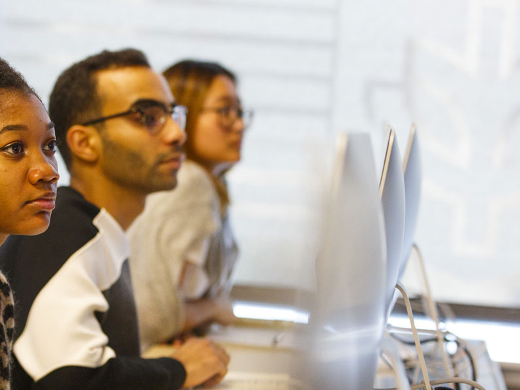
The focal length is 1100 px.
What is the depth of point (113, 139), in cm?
179.7
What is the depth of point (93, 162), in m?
1.815
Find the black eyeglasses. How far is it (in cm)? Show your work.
Pixel: (150, 115)
Opposite edges: (81, 123), (185, 113)
Size in the image = √((185 − 81)² + (123 − 113)²) = 104 px
Actual size ≈ 17.3 cm
Distance = focal length × actual size / size in the image = 1100 × 17.3 / 104 = 183.0 cm
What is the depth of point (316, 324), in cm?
101.5
